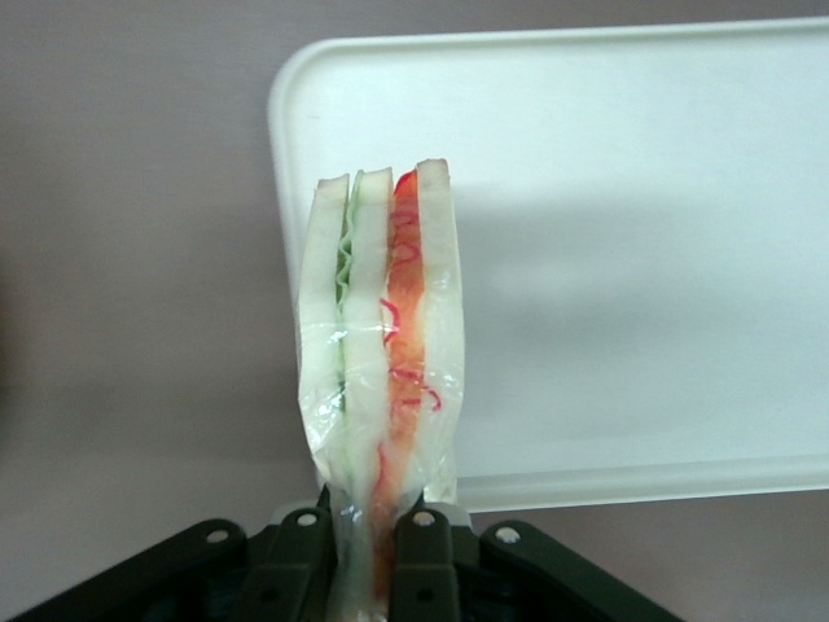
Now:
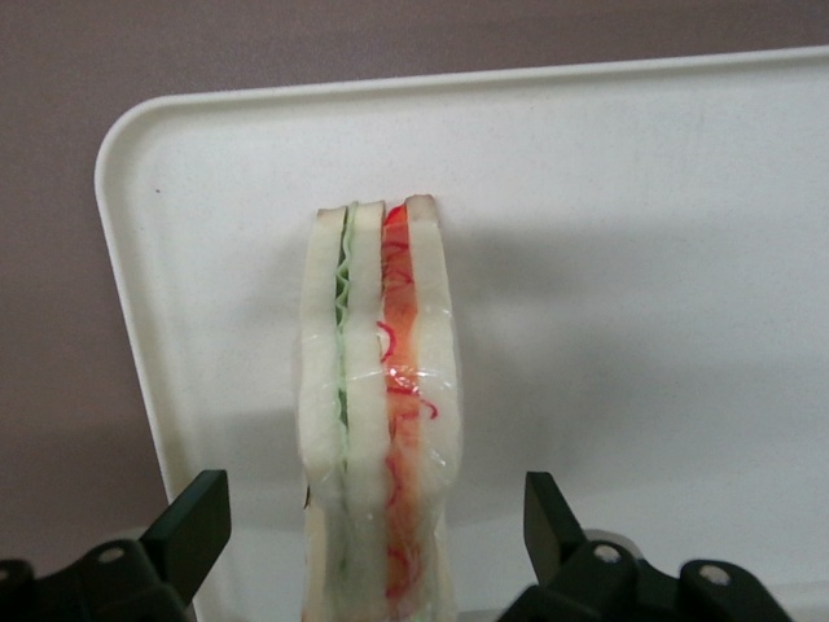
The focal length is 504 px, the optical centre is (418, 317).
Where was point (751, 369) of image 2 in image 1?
[764, 279]
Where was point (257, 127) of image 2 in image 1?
[397, 68]
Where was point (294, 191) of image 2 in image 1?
[422, 120]
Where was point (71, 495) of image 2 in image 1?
[223, 365]
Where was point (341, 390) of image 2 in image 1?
moved
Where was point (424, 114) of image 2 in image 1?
[528, 62]
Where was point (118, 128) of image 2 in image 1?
[292, 65]
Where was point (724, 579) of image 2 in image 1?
on the gripper
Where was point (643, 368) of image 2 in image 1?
[680, 275]
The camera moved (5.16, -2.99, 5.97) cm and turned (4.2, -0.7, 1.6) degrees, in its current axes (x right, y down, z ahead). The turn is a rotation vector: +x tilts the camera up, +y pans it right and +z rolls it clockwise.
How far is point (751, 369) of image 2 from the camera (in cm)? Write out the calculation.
In image 1: (764, 279)
Lens distortion: small
With the camera's turn undone = (764, 279) rotated by (-4.2, 0.7, -1.6) degrees = (771, 306)
Disparity in y = 306 − 369 = -63 px
Pixels from centre = 306 − 317 = -11 px
Depth = (focal length × move down − pixels from centre × move ahead) ÷ disparity = (504 × (-2.99) − (-11) × 5.97) ÷ (-63) = (-1506.96 − (-65.67)) ÷ (-63) = -1441.29 ÷ (-63) = 22.9 cm
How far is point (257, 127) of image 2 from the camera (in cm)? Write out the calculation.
In image 1: (397, 68)
Lens distortion: small
With the camera's turn undone = (397, 68) rotated by (-4.2, 0.7, -1.6) degrees = (398, 113)
Disparity in x = 398 − 257 = 141 px
Pixels from centre = 398 − 418 = -20 px
Depth = (focal length × move right − pixels from centre × move ahead) ÷ disparity = (504 × 5.16 − (-20) × 5.97) ÷ 141 = (2600.64 − (-119.4)) ÷ 141 = 2720.04 ÷ 141 = 19.3 cm
